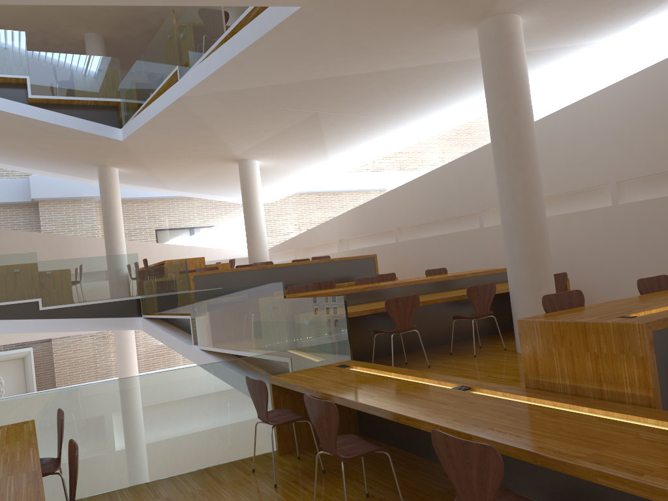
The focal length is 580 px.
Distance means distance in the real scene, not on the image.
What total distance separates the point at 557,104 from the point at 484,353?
11.7 ft

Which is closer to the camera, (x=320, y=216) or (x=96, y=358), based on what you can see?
(x=320, y=216)

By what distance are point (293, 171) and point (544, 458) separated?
36.8 ft

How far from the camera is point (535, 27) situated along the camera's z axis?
235 inches

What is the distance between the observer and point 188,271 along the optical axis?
9.81 m

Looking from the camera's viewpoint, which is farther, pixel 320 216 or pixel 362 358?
pixel 320 216

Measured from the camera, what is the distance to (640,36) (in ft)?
20.9

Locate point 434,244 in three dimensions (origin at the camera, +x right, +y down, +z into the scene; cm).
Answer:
(167, -10, 958)

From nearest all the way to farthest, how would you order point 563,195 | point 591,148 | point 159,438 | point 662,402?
1. point 662,402
2. point 159,438
3. point 591,148
4. point 563,195

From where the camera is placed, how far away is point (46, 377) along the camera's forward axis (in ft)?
44.9

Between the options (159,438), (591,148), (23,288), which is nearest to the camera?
(159,438)

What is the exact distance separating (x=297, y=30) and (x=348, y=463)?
156 inches

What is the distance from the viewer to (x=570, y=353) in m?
2.95

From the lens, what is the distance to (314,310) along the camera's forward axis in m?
5.36

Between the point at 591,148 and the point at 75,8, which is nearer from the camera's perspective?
the point at 591,148

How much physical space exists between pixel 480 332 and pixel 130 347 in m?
8.50

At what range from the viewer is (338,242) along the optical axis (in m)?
12.4

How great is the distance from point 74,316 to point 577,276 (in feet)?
26.6

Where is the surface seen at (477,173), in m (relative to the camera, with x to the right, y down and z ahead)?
(2.13, -1.14, 8.57)

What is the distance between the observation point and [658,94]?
6125 mm

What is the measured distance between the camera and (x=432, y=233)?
392 inches

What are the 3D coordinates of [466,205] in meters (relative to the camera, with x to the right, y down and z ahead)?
(2.02, -0.68, 8.85)

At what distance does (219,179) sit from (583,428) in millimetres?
12253
